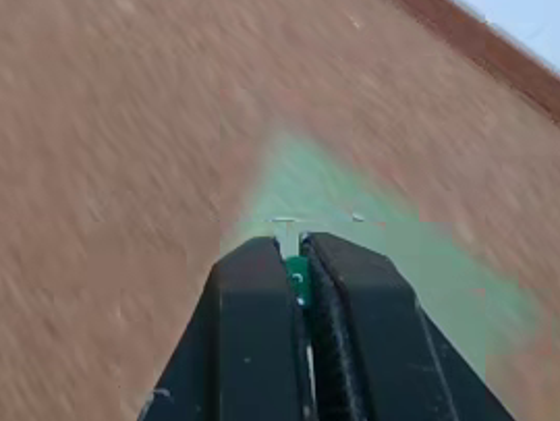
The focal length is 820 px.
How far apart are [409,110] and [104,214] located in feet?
0.33

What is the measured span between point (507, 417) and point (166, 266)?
4.91 inches

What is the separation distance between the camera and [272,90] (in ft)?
0.77

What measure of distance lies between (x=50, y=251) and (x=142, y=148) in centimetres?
4.0

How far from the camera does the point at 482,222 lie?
22.1cm

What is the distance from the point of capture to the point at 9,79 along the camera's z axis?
21.0cm

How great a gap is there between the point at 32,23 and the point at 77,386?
0.11 m

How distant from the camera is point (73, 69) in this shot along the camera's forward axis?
21.9cm

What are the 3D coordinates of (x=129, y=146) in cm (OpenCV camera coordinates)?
(-3.9, -1.6, 20.6)

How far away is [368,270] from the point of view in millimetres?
85

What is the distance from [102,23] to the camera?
0.23m

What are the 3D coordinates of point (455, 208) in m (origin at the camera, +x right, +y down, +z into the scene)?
(0.046, -0.001, 0.222)

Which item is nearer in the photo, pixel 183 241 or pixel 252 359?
pixel 252 359

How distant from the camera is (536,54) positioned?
1.003 ft

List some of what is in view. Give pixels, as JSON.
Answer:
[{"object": "green pushpin", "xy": [297, 276]}]

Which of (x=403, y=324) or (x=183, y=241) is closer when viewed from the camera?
(x=403, y=324)

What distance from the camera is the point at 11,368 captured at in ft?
0.53
